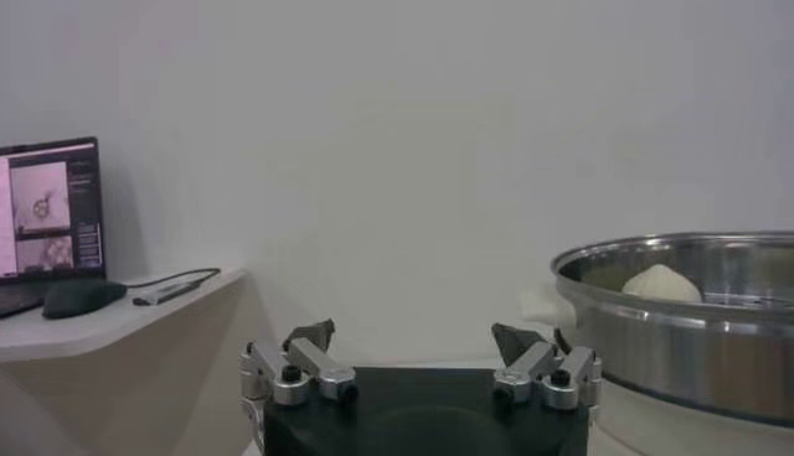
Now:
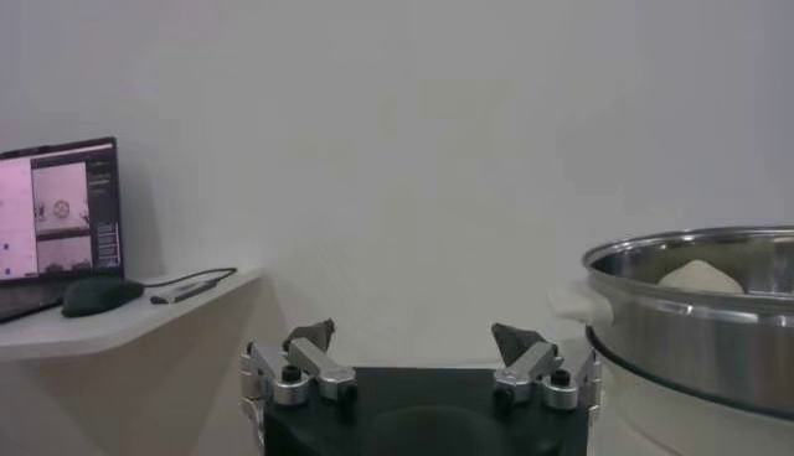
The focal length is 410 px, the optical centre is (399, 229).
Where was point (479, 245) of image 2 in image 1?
[460, 247]
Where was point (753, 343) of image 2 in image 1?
[700, 347]
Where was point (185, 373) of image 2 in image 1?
[169, 372]
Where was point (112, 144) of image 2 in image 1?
[93, 144]
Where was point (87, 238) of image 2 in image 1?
[68, 238]
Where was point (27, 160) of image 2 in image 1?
[5, 159]
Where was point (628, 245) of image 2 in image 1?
[595, 250]
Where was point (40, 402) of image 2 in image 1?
[19, 402]
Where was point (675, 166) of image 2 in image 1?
[648, 171]
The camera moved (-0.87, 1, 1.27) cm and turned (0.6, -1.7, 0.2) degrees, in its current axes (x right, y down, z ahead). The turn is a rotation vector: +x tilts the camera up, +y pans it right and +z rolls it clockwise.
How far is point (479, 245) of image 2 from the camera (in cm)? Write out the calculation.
Same point in image 1: (460, 247)
Lens distortion: small
Corrected for the turn = (460, 247) rotated by (-0.6, 1.7, -0.2) degrees = (473, 251)
Parallax in x = 473 - 479 = -6 px, too small to triangulate
Estimated depth ≈ 67.4 cm
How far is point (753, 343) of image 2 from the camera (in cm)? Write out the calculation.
Same point in image 1: (700, 347)
Lens distortion: small
Corrected for the turn = (700, 347) rotated by (-0.6, 1.7, -0.2) degrees = (721, 353)
Parallax in x = 721 - 753 = -32 px
Pixels from centre = 721 - 399 = 322 px
Depth = (focal length · move right - pixels from centre · move ahead) / parallax = (410 · (-0.87) - 322 · 1.27) / (-32) = (-356.7 - 408.94) / (-32) = -765.64 / (-32) = 23.9 cm
